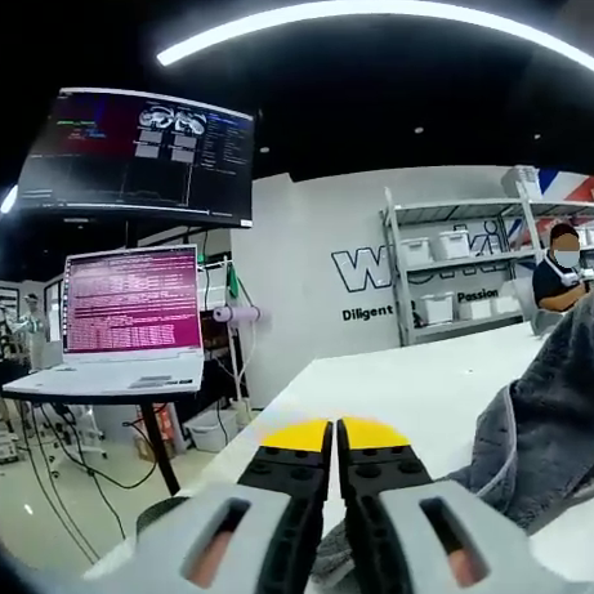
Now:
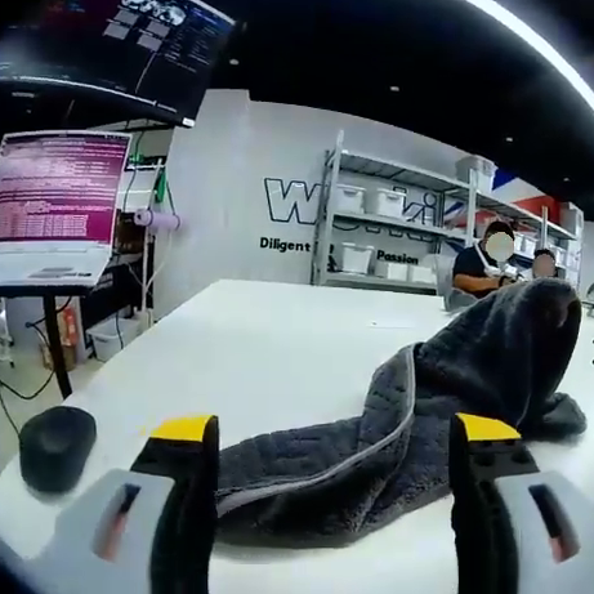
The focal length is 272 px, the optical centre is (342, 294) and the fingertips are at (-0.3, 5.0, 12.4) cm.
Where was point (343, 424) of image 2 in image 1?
[454, 476]
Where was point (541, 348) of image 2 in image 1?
out of view
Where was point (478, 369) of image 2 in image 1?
[572, 388]
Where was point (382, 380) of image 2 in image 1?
[485, 426]
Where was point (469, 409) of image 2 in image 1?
[569, 429]
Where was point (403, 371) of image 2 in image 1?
[503, 413]
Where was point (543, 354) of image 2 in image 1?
out of view
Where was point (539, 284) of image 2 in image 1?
out of view
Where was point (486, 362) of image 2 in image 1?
[578, 379]
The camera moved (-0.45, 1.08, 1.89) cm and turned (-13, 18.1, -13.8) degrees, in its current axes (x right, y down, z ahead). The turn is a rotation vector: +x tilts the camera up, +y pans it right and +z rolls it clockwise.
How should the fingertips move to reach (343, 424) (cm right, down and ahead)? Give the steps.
Same point in image 1: (454, 476)
Lens distortion: too large to triangulate
Depth by eye ≈ 22.9 cm
Right of the camera ≈ 0.0 cm
Down from the camera ≈ 11.9 cm
Offset = (right, down, depth) - fingertips = (0.0, 11.9, 22.9) - (-0.3, 5.0, 12.4) = (0.3, 6.9, 10.5) cm
Between the fingers? no
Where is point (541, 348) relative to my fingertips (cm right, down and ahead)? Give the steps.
Same point in image 1: out of view, so can't triangulate
Depth by eye ≈ 21.0 cm
Right of the camera ≈ 19.5 cm
Down from the camera ≈ 5.3 cm
Offset = (right, down, depth) - fingertips = (19.5, 5.3, 21.0) - (-0.3, 5.0, 12.4) = (19.8, 0.3, 8.6) cm
Between the fingers? no
